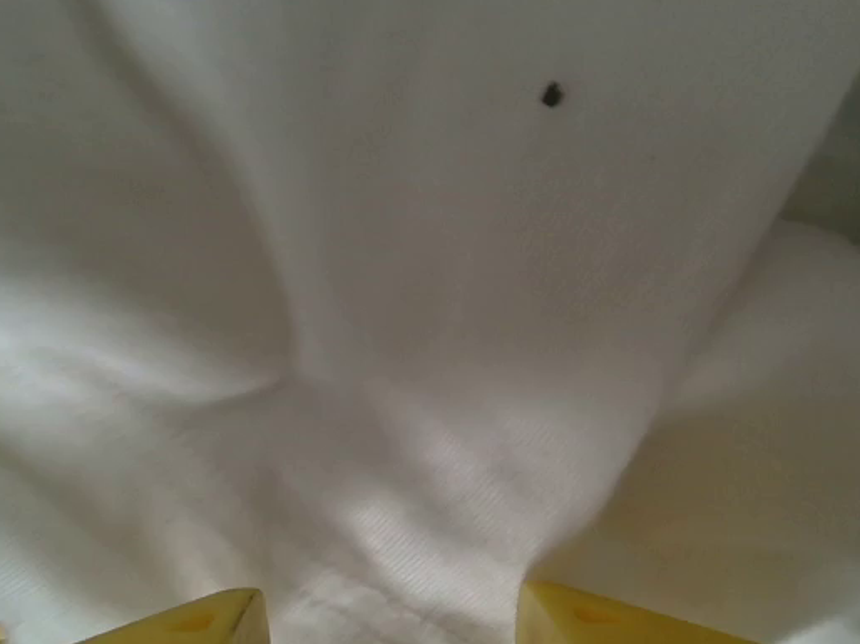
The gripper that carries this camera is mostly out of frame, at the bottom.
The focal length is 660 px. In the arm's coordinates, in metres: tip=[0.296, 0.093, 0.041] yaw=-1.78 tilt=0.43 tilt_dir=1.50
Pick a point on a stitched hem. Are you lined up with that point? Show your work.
Stitched hem: at (397, 636)
Where the gripper would land: (402, 596)
Error right in the picture ≈ -0.001 m
Error up in the picture ≈ -0.008 m
Picture right, in the arm's axes = (cos(yaw), sin(yaw)) = (cos(-1.78), sin(-1.78)) = (-0.208, -0.978)
Picture up, in the arm's axes = (-sin(yaw), cos(yaw)) = (0.978, -0.208)
Move = error right * picture right + error up * picture up = -0.001 * (-0.208, -0.978) + (-0.008) * (0.978, -0.208) = (-0.008, 0.003) m
Goal = tip + move = (0.296, 0.093) + (-0.008, 0.003) = (0.288, 0.096) m
Distance to move = sqrt((-0.008)^2 + 0.003^2) = 0.009 m
Lined up (within 0.02 m)? 0.009 < 0.02, so yes
